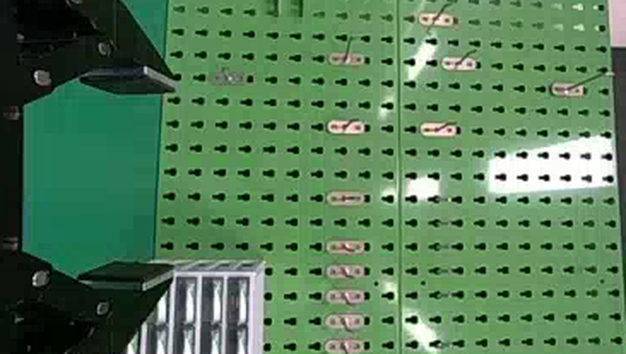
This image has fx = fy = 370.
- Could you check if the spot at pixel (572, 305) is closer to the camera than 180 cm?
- Yep
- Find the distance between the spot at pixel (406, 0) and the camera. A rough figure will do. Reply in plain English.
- The z-distance from the camera to the spot at pixel (406, 0) is 81 cm.
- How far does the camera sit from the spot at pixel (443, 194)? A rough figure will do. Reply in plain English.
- The range from the camera to the spot at pixel (443, 194) is 77 cm.
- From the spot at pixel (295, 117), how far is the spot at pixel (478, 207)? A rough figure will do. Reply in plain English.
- The segment joining the spot at pixel (295, 117) and the spot at pixel (478, 207) has a length of 44 cm.
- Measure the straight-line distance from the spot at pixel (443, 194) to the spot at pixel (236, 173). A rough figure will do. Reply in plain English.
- The 3D distance between the spot at pixel (443, 194) and the spot at pixel (236, 173) comes to 44 cm.
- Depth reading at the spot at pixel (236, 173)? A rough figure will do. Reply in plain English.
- The spot at pixel (236, 173) sits 77 cm from the camera.
